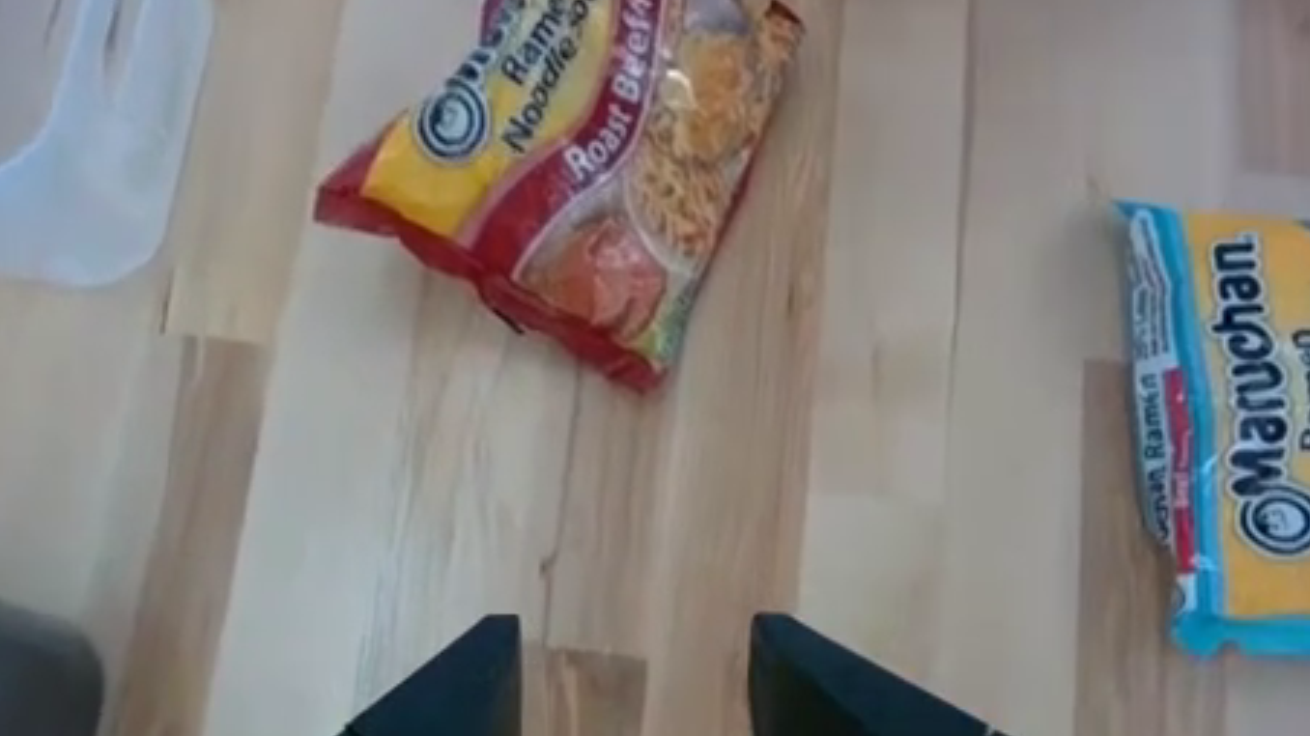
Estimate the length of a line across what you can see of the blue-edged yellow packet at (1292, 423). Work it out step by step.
True span ≈ 13.1 cm
Endpoints: (1292, 221), (1292, 653)
Span in the image = 653 − 221 = 432 px
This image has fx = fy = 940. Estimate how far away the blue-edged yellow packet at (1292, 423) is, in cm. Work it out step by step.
Distance from the camera = focal length × true span / span in the image = 940 × 13.1 / 432 = 28.5 cm
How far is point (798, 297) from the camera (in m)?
0.310
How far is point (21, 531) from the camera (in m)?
0.294
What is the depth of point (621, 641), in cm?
28.8
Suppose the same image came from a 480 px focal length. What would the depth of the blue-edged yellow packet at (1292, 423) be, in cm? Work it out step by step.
Distance from the camera = focal length × true span / span in the image = 480 × 13.1 / 432 = 14.6 cm
